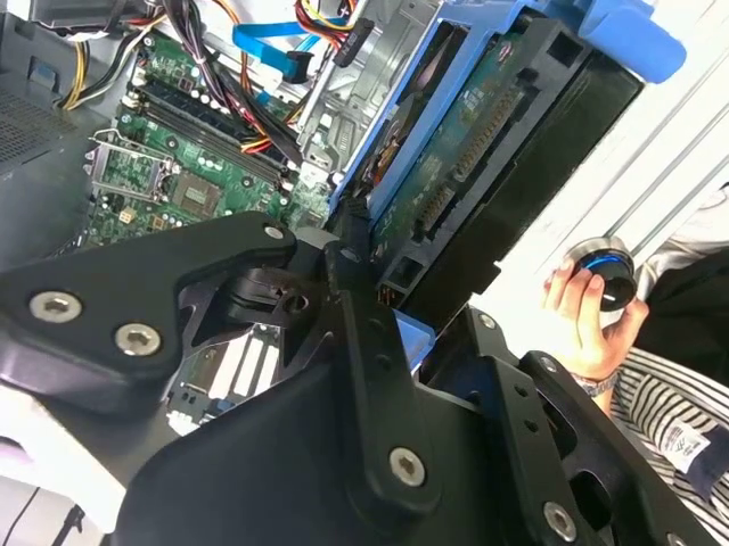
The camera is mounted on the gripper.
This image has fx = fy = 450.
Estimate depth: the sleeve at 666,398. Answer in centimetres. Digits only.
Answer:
68.3
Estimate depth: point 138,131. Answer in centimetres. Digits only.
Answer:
40.8
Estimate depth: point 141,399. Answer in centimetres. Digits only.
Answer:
6.3
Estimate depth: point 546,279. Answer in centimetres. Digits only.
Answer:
50.3
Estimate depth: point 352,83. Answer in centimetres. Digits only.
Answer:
38.8
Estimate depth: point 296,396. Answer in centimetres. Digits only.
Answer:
7.4
